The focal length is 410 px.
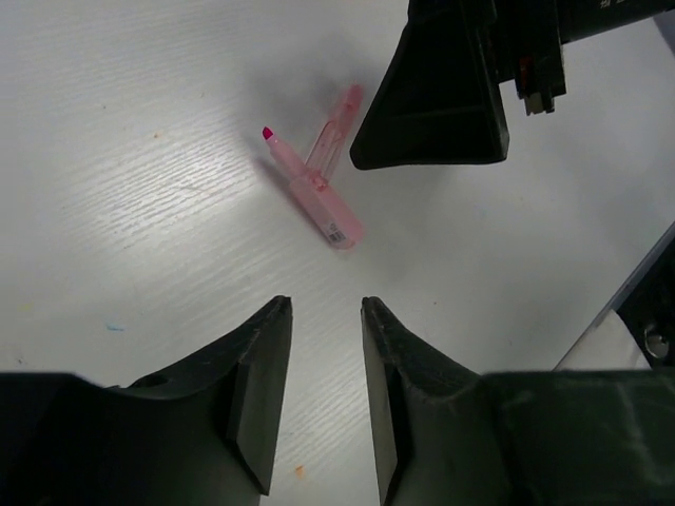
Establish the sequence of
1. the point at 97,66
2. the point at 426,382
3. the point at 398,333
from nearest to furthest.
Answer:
1. the point at 426,382
2. the point at 398,333
3. the point at 97,66

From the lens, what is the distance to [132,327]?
18.9 cm

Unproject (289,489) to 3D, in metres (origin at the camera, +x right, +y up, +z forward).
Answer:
(-0.025, -0.114, 0.202)

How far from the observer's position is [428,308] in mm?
259

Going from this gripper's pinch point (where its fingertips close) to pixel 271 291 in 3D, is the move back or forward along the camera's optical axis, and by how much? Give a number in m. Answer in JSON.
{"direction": "forward", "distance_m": 0.070}

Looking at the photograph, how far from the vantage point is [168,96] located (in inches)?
8.61

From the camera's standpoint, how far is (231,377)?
7.8 centimetres

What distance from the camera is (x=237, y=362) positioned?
8.6 centimetres

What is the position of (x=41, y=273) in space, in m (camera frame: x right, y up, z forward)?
(-0.130, -0.006, 0.178)

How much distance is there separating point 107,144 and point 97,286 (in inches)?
2.76

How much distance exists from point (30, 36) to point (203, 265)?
0.449 feet

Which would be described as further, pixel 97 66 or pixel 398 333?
pixel 97 66

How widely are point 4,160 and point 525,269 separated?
1.030 feet

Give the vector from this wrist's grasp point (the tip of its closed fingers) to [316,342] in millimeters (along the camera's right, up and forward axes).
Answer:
(-7, -29, 74)

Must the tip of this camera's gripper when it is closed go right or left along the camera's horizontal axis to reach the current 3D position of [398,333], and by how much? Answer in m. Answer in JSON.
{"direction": "right", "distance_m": 0.020}

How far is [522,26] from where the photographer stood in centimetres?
15.8

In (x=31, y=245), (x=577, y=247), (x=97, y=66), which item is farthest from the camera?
(x=577, y=247)

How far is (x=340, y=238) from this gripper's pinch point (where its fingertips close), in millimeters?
86

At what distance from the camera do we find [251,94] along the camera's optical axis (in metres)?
0.24

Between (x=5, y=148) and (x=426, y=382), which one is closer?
(x=426, y=382)

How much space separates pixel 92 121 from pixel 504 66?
0.20 metres

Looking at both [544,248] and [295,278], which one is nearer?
[295,278]

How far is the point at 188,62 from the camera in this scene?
0.23 m

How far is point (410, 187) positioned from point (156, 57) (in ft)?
0.55

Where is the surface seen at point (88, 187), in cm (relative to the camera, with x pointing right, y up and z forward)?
(-11.9, 3.4, 19.3)

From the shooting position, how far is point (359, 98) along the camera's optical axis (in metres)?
0.26

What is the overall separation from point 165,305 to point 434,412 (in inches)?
6.98
